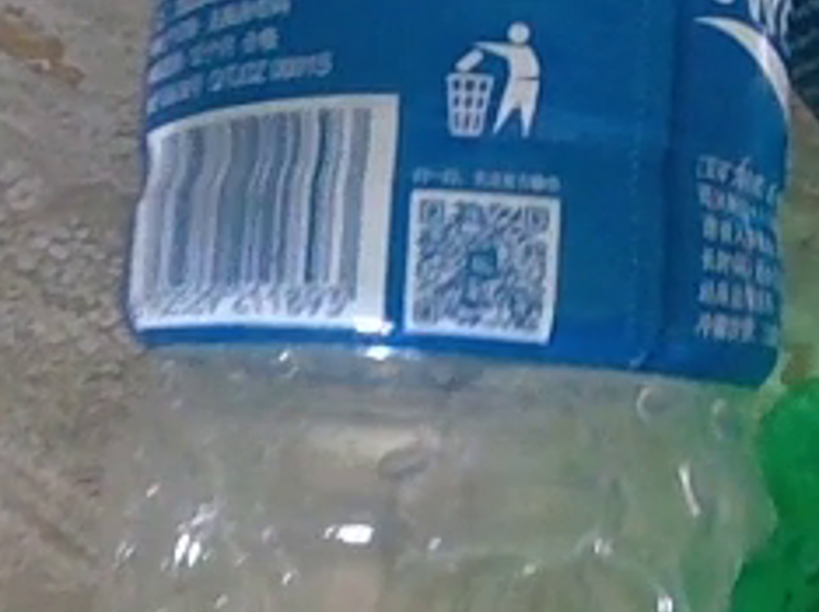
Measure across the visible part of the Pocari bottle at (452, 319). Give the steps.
True size ≈ 5.7 cm
Opposite edges: (128, 293), (773, 345)
Apparent size = √((773 − 128)² + (345 − 293)²) = 647 px
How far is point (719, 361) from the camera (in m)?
0.116
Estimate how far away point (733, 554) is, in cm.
12.1
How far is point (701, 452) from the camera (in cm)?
11.8
